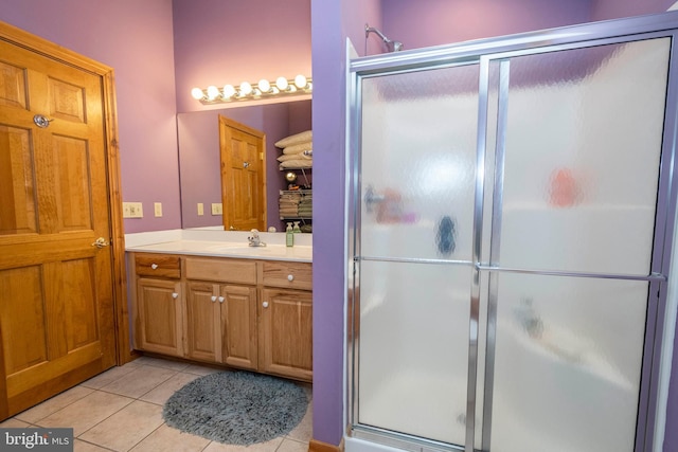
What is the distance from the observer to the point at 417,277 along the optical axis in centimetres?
132

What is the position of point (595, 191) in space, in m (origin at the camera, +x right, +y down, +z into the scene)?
(0.96, -0.13, 1.09)

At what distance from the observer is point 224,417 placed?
167 centimetres

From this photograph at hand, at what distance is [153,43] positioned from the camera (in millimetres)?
2402

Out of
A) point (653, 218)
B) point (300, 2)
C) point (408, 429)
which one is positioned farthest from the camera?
point (300, 2)

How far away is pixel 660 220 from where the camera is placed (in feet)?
3.38

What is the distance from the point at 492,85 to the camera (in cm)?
115

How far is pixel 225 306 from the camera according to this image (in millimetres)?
1993

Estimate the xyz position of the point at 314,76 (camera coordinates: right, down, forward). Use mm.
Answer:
(-110, -658, 1292)

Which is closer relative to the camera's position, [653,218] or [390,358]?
[653,218]

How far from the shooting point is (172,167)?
259 cm

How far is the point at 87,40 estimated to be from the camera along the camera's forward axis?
1962 mm

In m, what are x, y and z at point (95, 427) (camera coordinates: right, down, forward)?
(-1.33, 1.10, 1.60)

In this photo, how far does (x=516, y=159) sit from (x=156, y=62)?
9.14ft

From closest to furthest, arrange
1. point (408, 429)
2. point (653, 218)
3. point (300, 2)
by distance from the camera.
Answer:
1. point (653, 218)
2. point (408, 429)
3. point (300, 2)

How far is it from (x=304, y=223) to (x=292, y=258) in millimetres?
606

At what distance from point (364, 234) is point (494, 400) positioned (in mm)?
902

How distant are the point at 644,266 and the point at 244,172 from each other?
2444 mm

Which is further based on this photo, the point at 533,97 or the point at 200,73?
the point at 200,73

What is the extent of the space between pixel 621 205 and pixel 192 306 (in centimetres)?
239

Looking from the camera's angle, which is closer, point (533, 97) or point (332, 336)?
point (533, 97)

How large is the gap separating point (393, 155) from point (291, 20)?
1.68 metres

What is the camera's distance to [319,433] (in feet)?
4.68
